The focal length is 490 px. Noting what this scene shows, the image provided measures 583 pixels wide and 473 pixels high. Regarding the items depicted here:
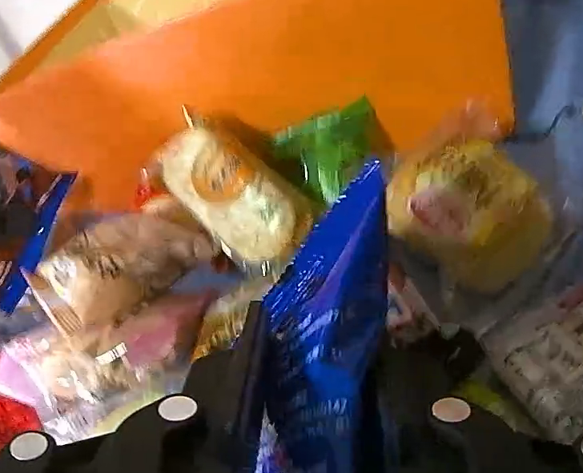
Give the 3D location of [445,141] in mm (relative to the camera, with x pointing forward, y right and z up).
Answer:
(202, 66, 40)

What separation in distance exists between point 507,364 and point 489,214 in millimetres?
57

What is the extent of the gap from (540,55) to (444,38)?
0.405 ft

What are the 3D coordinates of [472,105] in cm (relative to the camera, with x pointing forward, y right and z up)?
(23.0, 9.1, 6.5)

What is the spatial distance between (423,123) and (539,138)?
65 millimetres

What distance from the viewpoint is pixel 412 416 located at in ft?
0.257

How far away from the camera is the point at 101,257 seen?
0.662 feet

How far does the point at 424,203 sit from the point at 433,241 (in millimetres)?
18

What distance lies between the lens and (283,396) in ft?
0.325

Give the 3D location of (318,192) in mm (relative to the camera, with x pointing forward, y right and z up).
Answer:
(238, 13, 21)

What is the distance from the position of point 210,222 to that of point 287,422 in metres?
0.149

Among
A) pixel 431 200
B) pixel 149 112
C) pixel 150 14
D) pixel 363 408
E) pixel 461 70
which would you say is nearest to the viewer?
pixel 363 408

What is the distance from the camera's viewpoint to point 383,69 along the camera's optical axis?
222 mm

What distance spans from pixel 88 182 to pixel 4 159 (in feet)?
0.269

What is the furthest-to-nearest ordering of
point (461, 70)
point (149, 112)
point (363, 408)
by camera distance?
point (149, 112) → point (461, 70) → point (363, 408)

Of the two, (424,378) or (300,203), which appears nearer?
(424,378)

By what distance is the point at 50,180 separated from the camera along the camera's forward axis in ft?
0.809

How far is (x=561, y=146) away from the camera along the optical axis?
226 millimetres

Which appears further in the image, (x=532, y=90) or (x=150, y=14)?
(x=150, y=14)

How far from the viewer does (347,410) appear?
8.6cm

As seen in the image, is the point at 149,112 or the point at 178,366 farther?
the point at 149,112

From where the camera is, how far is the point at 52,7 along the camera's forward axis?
0.544 metres

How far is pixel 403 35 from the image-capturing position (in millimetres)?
207
